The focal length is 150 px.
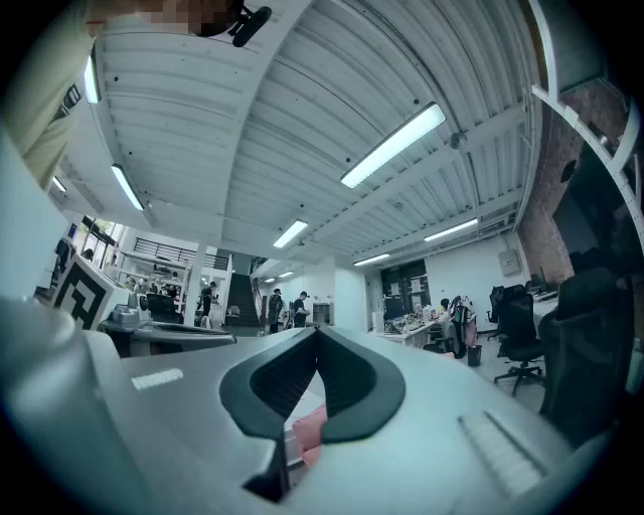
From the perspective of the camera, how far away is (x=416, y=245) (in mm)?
4146

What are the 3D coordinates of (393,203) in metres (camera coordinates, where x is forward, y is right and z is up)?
(2.570, 1.386, 0.889)

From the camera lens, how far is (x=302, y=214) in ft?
9.680

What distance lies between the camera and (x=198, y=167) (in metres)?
1.699

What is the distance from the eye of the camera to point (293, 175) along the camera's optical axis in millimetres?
2028

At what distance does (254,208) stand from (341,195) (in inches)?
64.65

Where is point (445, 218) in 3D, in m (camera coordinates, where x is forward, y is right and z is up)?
(2.879, 2.916, 0.764)

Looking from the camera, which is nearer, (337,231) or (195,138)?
(195,138)

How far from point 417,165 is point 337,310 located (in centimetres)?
394.8

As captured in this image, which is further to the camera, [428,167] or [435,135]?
[428,167]

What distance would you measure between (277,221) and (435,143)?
3043mm

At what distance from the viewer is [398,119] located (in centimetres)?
119.3

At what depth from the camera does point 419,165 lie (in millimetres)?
1665

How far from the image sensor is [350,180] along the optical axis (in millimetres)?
1618

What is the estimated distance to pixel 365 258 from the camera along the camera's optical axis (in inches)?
186.74

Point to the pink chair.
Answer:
(307, 427)

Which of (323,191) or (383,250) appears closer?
(323,191)

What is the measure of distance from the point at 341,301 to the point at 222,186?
409.6 cm
